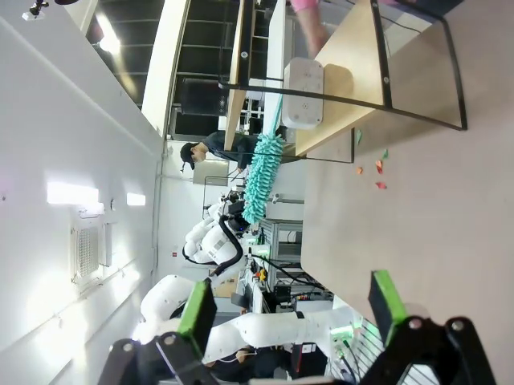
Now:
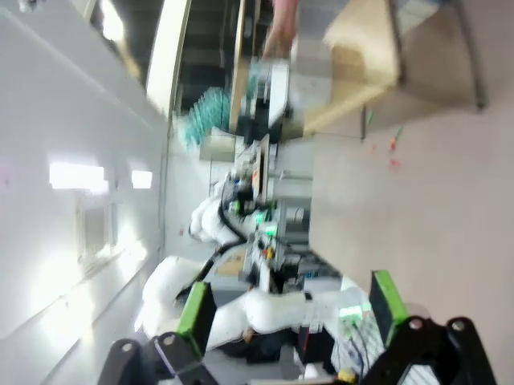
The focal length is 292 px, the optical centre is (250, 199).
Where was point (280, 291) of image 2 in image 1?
[273, 312]
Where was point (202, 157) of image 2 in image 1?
[196, 180]
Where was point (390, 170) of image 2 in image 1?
[378, 190]
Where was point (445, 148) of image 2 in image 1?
[429, 168]
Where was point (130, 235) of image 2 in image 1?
[124, 256]
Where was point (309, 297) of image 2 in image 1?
[301, 316]
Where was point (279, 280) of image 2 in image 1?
[272, 303]
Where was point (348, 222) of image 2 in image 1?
[338, 242]
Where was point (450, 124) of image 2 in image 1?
[433, 145]
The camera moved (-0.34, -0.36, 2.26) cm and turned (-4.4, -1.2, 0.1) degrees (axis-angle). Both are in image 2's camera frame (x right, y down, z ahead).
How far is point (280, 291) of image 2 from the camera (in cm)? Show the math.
Same point in image 1: (273, 312)
Lens distortion: too large to triangulate
Estimated depth ~ 247.1 cm
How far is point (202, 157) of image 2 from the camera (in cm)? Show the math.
Same point in image 1: (196, 180)
Lens distortion: small
With the camera's turn undone = (196, 180) rotated by (4.4, 1.2, -0.1) degrees = (202, 158)
Disparity in y = 158 - 157 = 1 px, too small to triangulate
Estimated depth ~ 558.4 cm
